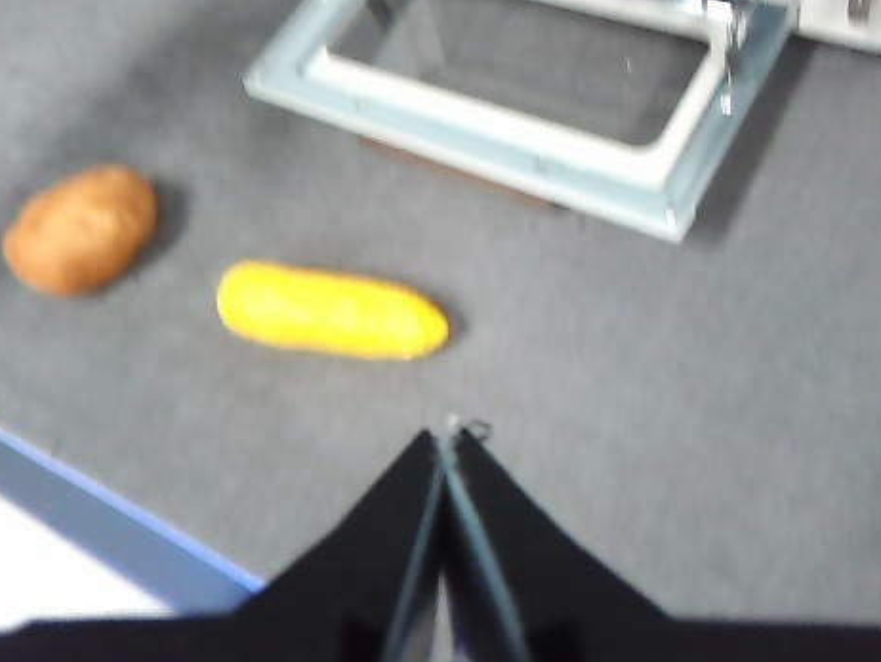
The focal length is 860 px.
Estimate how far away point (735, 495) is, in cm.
41.2
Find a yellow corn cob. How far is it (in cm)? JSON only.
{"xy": [273, 304], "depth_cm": 46.7}
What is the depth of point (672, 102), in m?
0.52
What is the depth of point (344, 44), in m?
0.60
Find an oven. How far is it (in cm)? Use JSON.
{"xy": [550, 42], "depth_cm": 56.1}
